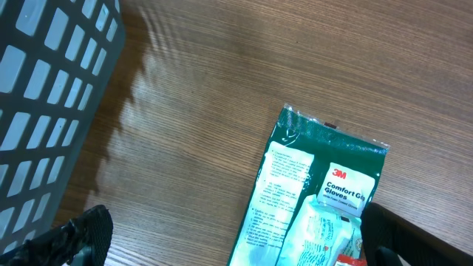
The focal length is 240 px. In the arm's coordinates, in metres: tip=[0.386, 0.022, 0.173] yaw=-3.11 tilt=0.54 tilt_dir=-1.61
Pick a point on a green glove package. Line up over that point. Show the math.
Green glove package: at (321, 166)
Spot straight below the gripper: (230, 176)
Offset right in the picture ≈ 0.103 m
Offset up in the picture ≈ 0.012 m
Picture right, in the arm's axes = (cos(yaw), sin(yaw)) = (cos(-3.11), sin(-3.11)) = (-1.000, -0.032)
Picture up, in the arm's axes = (-sin(yaw), cos(yaw)) = (0.032, -1.000)
Move = offset right · picture right + offset up · picture up = 0.103 · (-1.000, -0.032) + 0.012 · (0.032, -1.000) = (-0.103, -0.015) m
Target = tip + move = (0.386, 0.022) + (-0.103, -0.015) = (0.283, 0.007) m
Length of the move = √((-0.103)² + (-0.015)²) = 0.104 m
Already lined up (within 0.02 m)? 0.104 ≥ 0.02, so no
